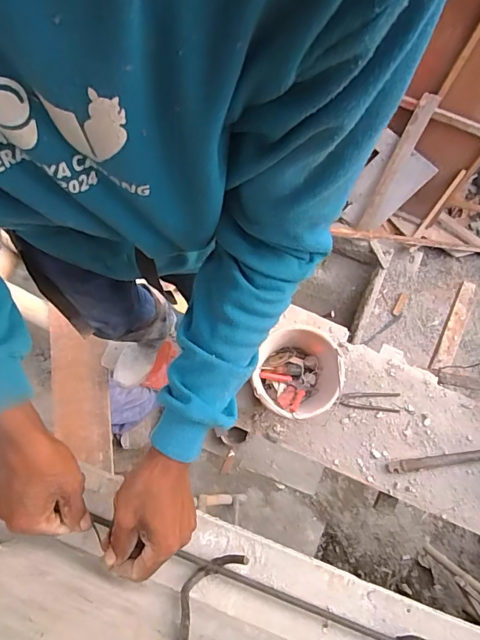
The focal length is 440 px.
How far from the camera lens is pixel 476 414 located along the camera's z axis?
122.5cm

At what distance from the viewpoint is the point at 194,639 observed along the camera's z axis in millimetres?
347

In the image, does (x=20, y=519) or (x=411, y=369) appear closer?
(x=20, y=519)

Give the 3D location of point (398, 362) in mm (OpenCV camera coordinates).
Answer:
(468, 131, 1271)

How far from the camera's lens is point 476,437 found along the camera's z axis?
1.22m

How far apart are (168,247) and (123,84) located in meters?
0.20

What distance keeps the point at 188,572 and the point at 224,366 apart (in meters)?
0.25

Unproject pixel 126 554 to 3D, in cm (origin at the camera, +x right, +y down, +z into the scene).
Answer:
(-10.6, 22.1, 39.6)

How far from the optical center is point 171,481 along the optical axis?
389 mm

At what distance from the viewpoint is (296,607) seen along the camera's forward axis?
1.477 feet

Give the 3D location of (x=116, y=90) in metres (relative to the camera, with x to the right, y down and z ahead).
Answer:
(-0.055, -0.101, 0.212)

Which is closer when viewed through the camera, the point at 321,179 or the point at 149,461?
the point at 321,179

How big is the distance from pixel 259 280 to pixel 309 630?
0.37 m

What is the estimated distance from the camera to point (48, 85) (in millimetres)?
213

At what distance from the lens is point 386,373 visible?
1269 millimetres

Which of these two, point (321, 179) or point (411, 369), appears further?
point (411, 369)

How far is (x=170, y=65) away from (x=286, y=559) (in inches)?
18.97

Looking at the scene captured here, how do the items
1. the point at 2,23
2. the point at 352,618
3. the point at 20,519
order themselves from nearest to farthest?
the point at 2,23
the point at 20,519
the point at 352,618

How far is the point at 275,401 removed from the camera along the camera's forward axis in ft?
3.78

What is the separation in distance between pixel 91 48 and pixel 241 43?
61 millimetres

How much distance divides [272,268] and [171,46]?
0.20 meters

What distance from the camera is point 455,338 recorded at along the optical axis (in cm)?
137.0

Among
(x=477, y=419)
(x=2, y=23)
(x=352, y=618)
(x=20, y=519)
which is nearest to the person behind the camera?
(x=2, y=23)
